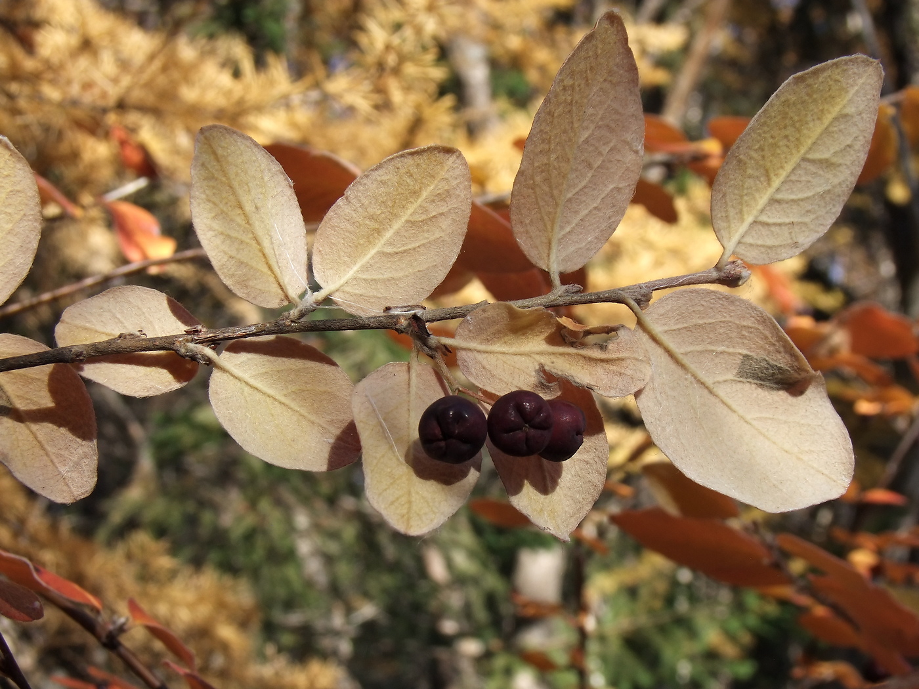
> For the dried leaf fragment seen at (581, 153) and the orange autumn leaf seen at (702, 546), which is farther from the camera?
The orange autumn leaf.
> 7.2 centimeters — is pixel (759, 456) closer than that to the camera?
Nope.
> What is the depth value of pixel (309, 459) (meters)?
0.098 meters.
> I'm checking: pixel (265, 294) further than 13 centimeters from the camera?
Nope.
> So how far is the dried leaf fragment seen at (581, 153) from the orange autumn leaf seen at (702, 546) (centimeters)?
8.0 centimeters.
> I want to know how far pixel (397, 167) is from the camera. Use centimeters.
9.8 centimeters.
